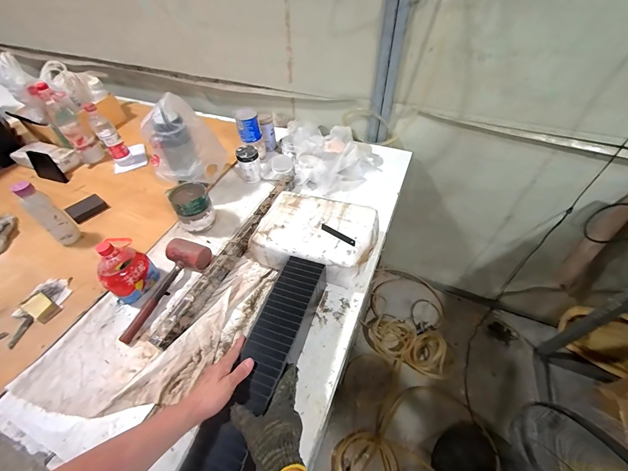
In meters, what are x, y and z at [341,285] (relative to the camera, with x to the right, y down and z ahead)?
(0.066, 0.121, 0.711)

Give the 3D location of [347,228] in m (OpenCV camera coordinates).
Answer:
(0.081, -0.018, 0.699)

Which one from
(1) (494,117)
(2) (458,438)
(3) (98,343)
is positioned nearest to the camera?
(3) (98,343)

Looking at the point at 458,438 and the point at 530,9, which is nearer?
the point at 530,9

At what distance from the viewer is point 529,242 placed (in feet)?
3.84

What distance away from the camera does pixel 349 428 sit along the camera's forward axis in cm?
120.8

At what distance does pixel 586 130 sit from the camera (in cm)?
86.6

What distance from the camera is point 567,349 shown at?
4.474 ft

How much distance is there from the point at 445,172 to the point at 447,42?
437mm

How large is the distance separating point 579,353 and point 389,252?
976mm

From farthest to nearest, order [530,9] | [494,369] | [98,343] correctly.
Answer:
[494,369]
[530,9]
[98,343]

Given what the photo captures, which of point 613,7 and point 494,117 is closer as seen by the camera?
point 613,7

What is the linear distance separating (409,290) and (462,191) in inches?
25.16

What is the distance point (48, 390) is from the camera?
58.3 centimetres

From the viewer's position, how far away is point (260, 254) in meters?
0.71

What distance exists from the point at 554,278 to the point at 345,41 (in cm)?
127.1

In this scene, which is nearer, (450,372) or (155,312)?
(155,312)

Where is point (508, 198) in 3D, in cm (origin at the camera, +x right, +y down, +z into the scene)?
(74.1, -14.2, 110.7)

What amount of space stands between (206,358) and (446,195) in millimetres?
1046

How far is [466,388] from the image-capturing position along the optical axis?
1311 mm

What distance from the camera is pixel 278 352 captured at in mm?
533

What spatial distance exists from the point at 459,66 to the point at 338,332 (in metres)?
0.83

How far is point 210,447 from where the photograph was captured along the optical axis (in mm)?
442
